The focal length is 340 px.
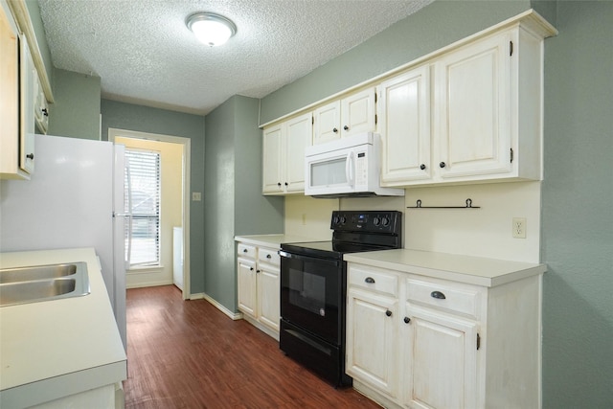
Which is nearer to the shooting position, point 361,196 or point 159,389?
point 159,389

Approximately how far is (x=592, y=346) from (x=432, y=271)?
862 millimetres

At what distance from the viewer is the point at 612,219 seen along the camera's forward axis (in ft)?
5.26

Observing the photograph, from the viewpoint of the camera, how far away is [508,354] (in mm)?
1630

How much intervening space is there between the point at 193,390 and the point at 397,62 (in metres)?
2.59

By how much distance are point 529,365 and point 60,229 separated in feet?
9.77

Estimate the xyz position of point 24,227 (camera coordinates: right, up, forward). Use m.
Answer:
(-1.84, -0.15, 2.19)

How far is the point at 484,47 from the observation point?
1812 mm

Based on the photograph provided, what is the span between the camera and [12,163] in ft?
4.82

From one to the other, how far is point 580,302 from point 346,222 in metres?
1.62

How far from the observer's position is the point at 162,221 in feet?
17.5

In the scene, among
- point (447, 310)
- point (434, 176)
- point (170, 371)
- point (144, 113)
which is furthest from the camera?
point (144, 113)

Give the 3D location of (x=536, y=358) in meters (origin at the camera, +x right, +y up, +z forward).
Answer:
(1.24, -0.83, 1.80)

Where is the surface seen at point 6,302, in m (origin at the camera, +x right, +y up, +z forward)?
(-1.32, -0.43, 1.48)

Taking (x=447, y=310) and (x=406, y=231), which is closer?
(x=447, y=310)

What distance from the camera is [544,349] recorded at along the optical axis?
1806mm

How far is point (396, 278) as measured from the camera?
190cm

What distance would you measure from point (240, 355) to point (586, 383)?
225 cm

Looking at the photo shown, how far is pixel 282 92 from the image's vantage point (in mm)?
3547

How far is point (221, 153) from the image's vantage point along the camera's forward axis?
4.10m

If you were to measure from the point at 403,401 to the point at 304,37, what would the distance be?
2511 mm

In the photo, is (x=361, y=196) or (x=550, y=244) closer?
(x=550, y=244)

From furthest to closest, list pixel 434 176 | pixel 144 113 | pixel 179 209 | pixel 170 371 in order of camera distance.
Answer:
1. pixel 179 209
2. pixel 144 113
3. pixel 170 371
4. pixel 434 176
